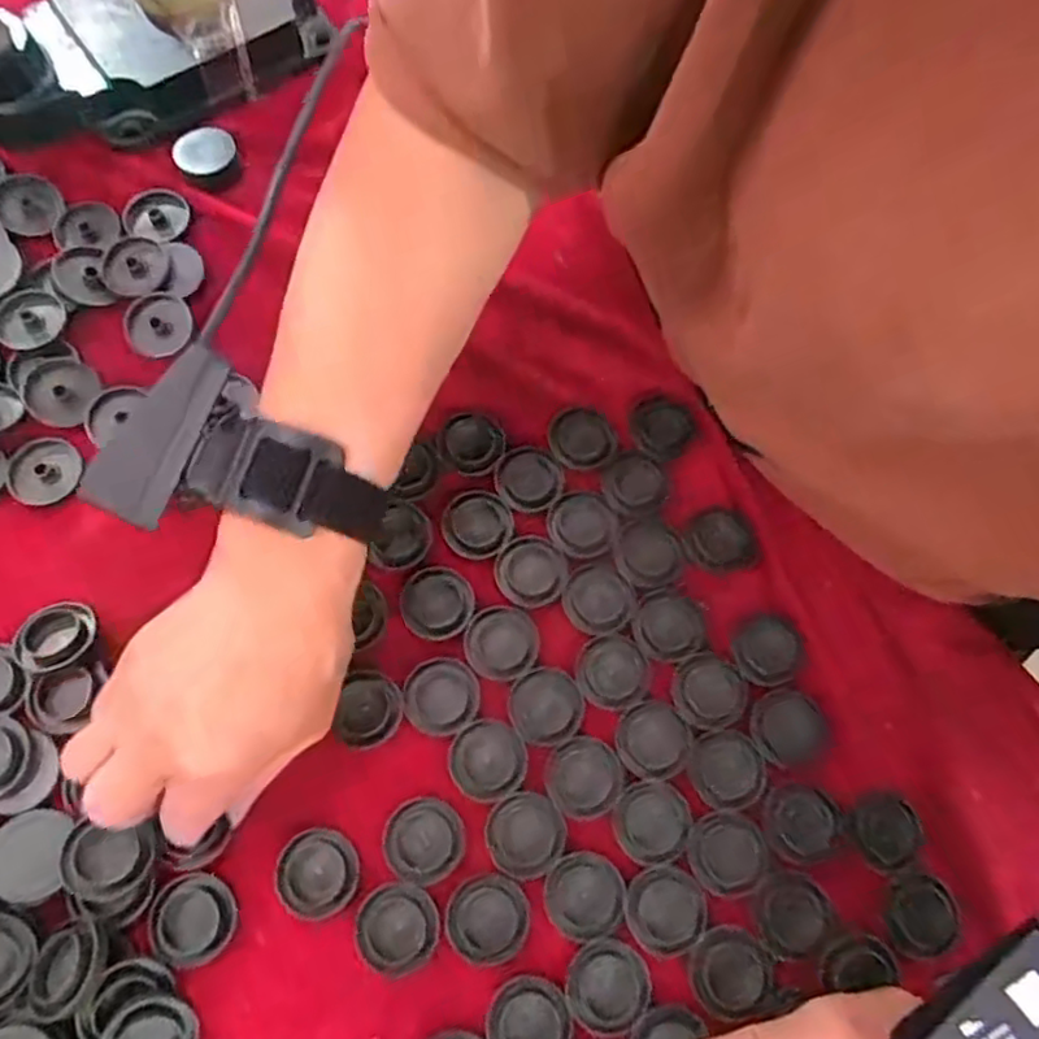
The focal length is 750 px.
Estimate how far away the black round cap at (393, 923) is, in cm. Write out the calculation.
Opposite edges: (398, 881), (398, 975)
Actual size ≈ 3.7 cm
Size in the image = 975 - 881 = 94 px
Depth = focal length · actual size / size in the image = 750 · 3.7 / 94 = 29.5 cm
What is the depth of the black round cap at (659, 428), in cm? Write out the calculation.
Opposite edges: (630, 427), (697, 427)
Actual size ≈ 3.3 cm
Size in the image = 697 - 630 = 67 px
Depth = focal length · actual size / size in the image = 750 · 3.3 / 67 = 36.9 cm
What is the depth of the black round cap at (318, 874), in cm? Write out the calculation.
Opposite edges: (317, 827), (317, 921)
Actual size ≈ 3.8 cm
Size in the image = 921 - 827 = 94 px
Depth = focal length · actual size / size in the image = 750 · 3.8 / 94 = 30.3 cm
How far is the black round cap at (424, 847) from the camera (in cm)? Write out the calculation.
Opposite edges: (424, 797), (424, 886)
Actual size ≈ 3.7 cm
Size in the image = 886 - 797 = 89 px
Depth = focal length · actual size / size in the image = 750 · 3.7 / 89 = 31.2 cm
